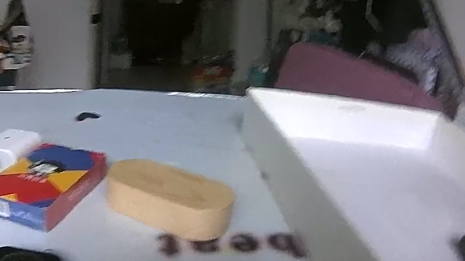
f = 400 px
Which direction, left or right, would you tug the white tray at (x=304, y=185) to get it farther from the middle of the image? Right.
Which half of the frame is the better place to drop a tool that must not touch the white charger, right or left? Right.
